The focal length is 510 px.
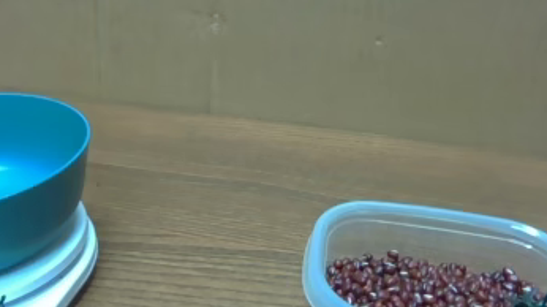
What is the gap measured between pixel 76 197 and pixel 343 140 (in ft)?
1.12

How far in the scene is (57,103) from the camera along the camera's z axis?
377mm

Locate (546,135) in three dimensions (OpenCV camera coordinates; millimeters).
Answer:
(309, -21, 588)

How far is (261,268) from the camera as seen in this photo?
38.9 centimetres

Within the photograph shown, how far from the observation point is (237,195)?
1.562ft

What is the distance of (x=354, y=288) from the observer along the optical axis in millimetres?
315

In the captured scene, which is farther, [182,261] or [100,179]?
[100,179]

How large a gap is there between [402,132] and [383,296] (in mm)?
341

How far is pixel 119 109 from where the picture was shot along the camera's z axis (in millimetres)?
637

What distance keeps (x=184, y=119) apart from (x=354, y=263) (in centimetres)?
34.9

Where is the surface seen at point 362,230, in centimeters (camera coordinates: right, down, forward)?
(5.9, 5.0, 34.2)

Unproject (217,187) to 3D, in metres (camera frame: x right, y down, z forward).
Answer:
(-0.053, 0.032, 0.488)

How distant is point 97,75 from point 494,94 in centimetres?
47.7

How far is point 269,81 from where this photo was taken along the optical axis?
0.61 metres

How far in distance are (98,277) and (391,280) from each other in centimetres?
20.3

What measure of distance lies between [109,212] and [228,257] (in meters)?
0.12

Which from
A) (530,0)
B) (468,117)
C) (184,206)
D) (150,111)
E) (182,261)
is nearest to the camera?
(182,261)

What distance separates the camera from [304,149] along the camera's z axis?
1.871 feet

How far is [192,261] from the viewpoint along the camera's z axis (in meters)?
0.39

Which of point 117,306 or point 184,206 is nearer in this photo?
point 117,306

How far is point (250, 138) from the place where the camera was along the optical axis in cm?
58.6

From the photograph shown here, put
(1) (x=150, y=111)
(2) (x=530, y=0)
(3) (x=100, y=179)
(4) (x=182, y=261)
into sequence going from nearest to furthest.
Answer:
(4) (x=182, y=261) < (3) (x=100, y=179) < (2) (x=530, y=0) < (1) (x=150, y=111)

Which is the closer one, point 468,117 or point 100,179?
point 100,179
